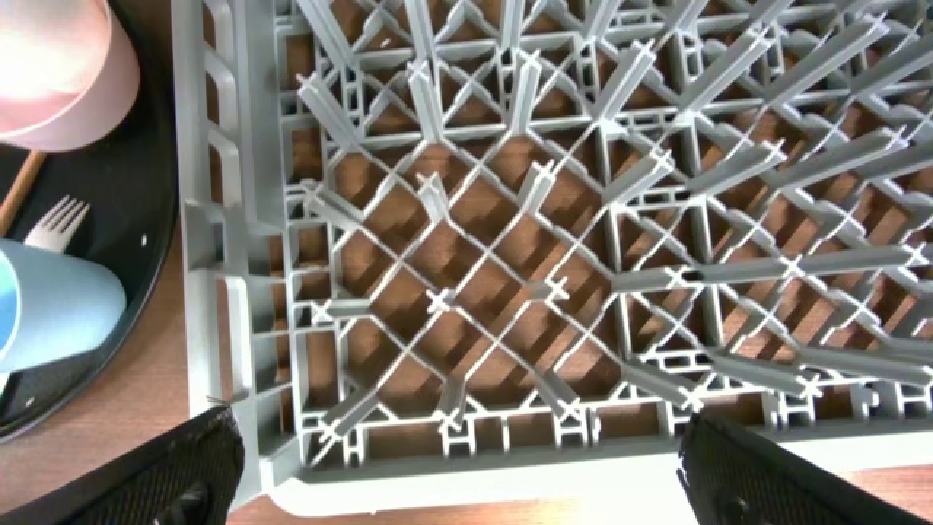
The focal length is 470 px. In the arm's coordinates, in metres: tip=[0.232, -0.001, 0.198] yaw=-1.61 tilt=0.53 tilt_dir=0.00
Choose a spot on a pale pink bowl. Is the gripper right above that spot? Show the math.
Pale pink bowl: pixel (56, 124)
Where the gripper would land: (471, 351)
Gap right in the picture ≈ -0.235 m
Gap up in the picture ≈ 0.127 m
Picture right, in the arm's axes = (cos(yaw), sin(yaw)) = (cos(-1.61), sin(-1.61)) = (-0.039, -0.999)
Picture up, in the arm's axes = (-sin(yaw), cos(yaw)) = (0.999, -0.039)
Move = gap right × picture right + gap up × picture up = -0.235 × (-0.039, -0.999) + 0.127 × (0.999, -0.039) = (0.136, 0.230) m
Goal = tip + move = (0.232, -0.001) + (0.136, 0.230) = (0.368, 0.229) m
Distance to move = √(0.136² + 0.230²) = 0.267 m
Lined up (within 0.02 m)? 0.267 ≥ 0.02, so no
